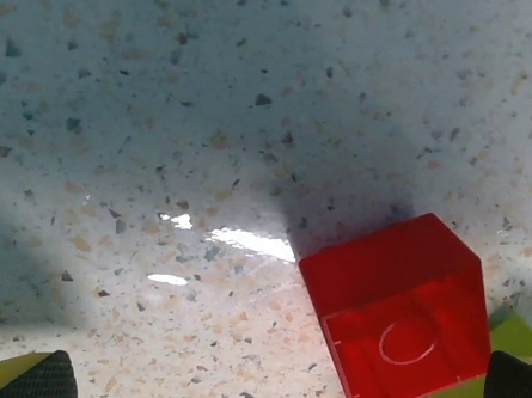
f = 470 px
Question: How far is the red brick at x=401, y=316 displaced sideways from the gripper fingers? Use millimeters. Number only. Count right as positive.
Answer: 23

